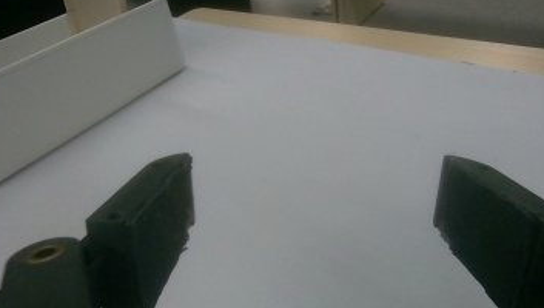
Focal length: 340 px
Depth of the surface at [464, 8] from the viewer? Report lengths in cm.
191 cm from the camera.
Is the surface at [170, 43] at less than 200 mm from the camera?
Nope.
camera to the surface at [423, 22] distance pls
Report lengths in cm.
That's 188 cm.
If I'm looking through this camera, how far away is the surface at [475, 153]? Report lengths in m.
0.25 m.
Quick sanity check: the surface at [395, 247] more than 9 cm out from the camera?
Yep.
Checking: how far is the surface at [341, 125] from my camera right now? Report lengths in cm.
It's 31 cm away.
